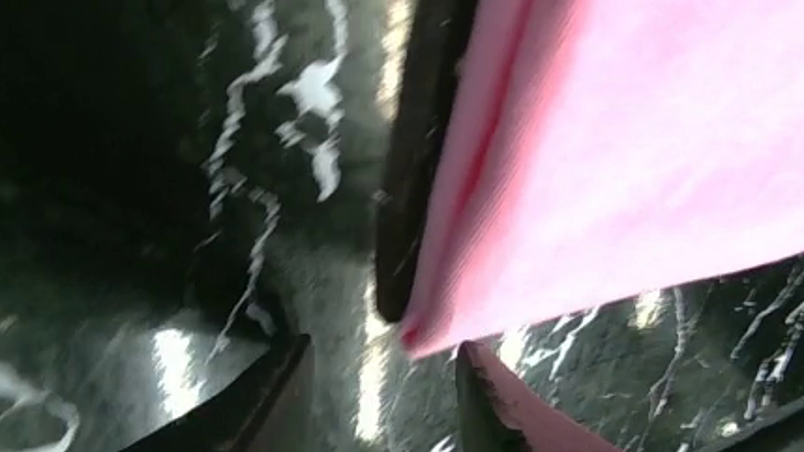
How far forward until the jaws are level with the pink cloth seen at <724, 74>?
In the gripper's forward direction, the gap from the tips to the pink cloth seen at <724, 74> measures 43 millimeters.

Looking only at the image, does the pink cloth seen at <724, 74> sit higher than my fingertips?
Yes.

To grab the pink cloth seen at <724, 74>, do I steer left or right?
Aligning the TCP with the pink cloth seen at <724, 74> requires a shift to the right.

